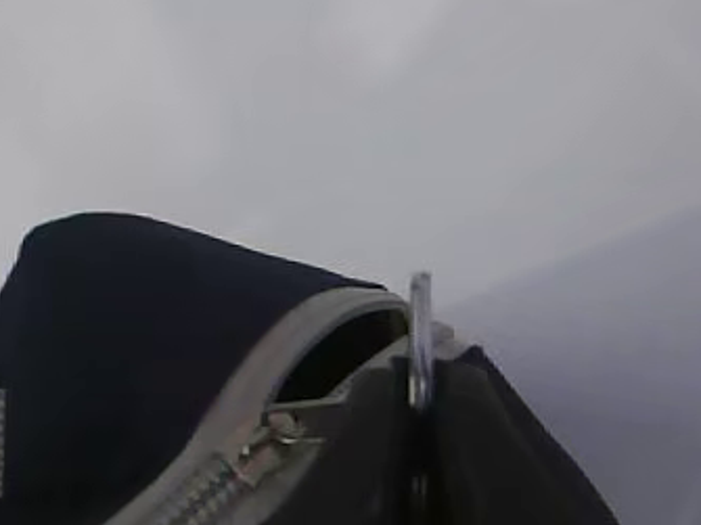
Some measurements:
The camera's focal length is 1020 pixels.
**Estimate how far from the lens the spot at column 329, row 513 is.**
Estimated at 87 millimetres.

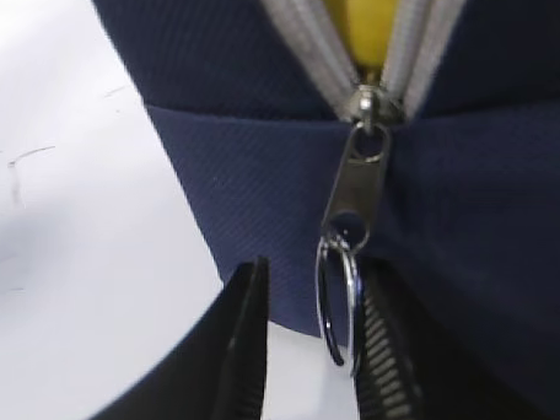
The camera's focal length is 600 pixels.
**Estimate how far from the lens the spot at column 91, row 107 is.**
Estimated at 312 millimetres.

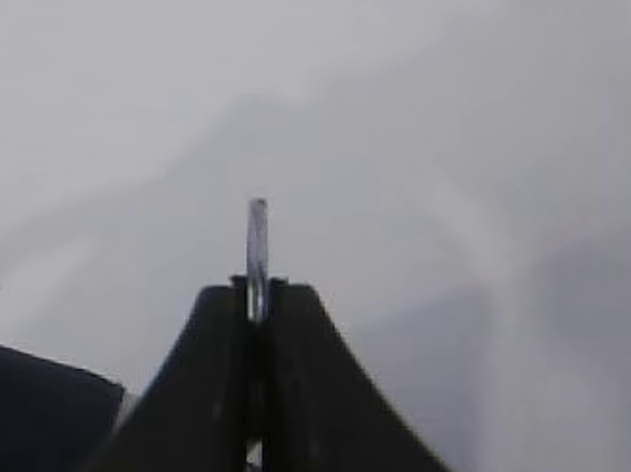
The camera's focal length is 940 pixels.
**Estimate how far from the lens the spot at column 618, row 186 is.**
Estimated at 392 millimetres.

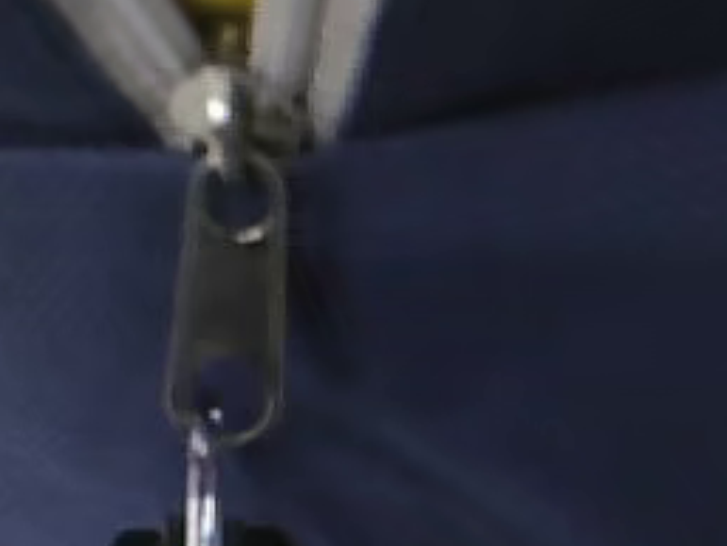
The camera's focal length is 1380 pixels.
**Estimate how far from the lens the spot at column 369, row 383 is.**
Estimated at 122 millimetres.

